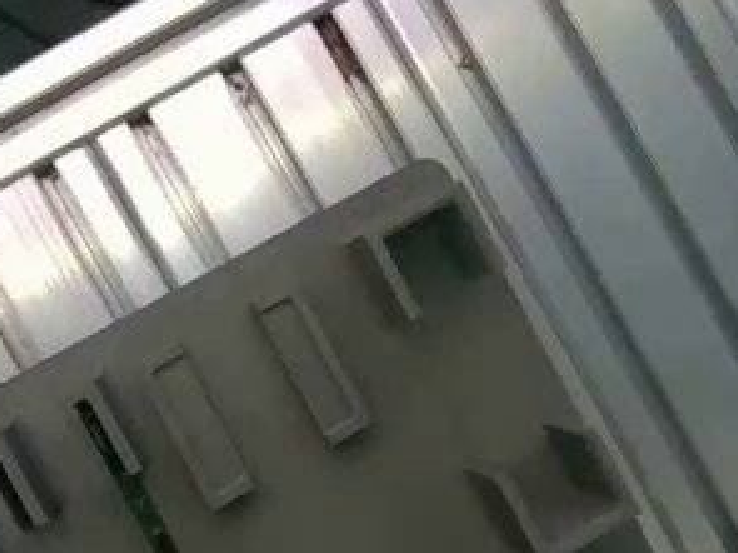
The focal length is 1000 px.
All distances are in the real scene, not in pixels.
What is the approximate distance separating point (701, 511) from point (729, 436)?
30 millimetres

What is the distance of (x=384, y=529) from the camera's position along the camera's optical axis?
363 mm

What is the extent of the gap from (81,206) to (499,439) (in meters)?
0.176

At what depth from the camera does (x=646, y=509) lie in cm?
38.8

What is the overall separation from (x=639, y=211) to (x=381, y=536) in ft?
0.514

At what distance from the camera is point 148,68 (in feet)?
1.196

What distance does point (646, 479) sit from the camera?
388 mm

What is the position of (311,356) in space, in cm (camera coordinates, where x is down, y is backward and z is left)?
(2.8, -35.3, 2.1)

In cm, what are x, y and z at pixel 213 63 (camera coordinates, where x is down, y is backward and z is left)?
(-8.0, -36.9, 5.8)

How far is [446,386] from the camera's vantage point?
14.55 inches

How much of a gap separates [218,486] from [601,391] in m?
0.149

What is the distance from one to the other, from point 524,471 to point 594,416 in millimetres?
36

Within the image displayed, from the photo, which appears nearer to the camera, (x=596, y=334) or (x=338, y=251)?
(x=338, y=251)

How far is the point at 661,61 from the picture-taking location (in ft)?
1.304

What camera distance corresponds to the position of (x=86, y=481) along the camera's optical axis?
1.133 feet

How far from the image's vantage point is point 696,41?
40.2 cm

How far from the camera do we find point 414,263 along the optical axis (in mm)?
371

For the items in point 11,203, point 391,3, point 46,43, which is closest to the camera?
point 11,203

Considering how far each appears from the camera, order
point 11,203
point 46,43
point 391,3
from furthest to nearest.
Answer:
point 46,43 → point 391,3 → point 11,203

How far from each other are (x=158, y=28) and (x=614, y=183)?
182mm

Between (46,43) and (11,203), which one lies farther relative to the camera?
(46,43)

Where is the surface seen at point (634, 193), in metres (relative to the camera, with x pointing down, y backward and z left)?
(-0.031, -0.393, -0.099)

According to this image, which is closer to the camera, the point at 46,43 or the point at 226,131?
the point at 226,131
